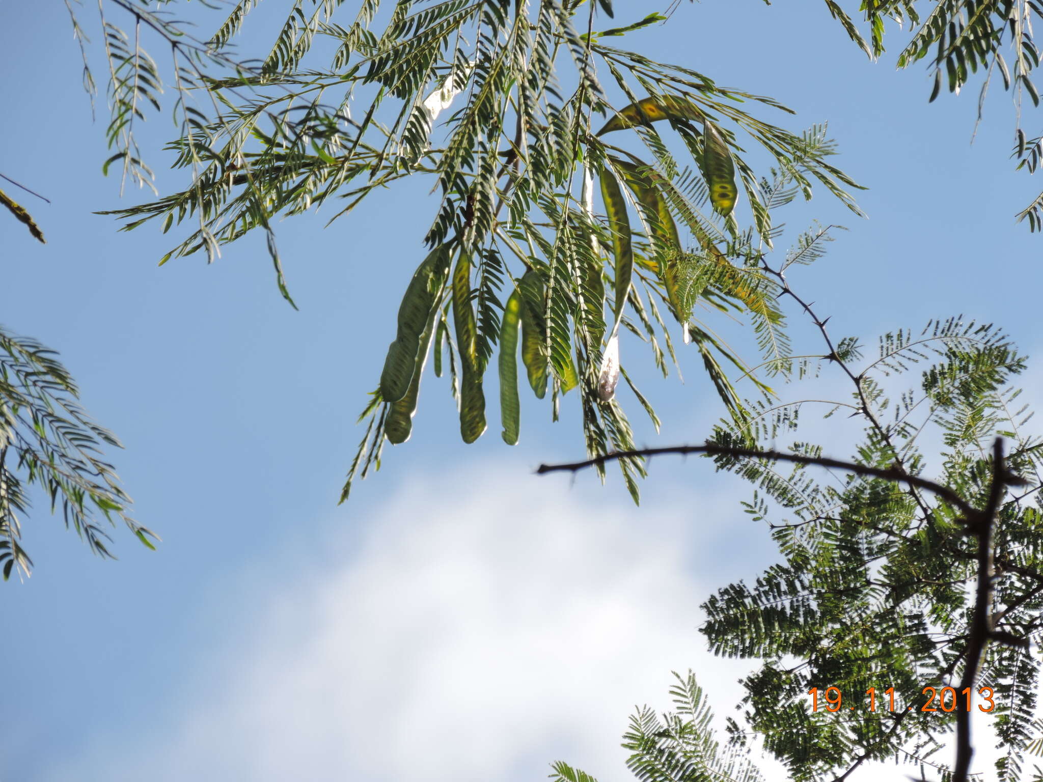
depth to the hanging pod cluster at pixel (533, 286) = 39.3 in
the spot at pixel (875, 588) depth estimate = 30.0 in
closer to viewer the spot at pixel (524, 313) vs the spot at pixel (859, 533) = the spot at pixel (859, 533)
the spot at pixel (833, 615) depth = 30.2 in
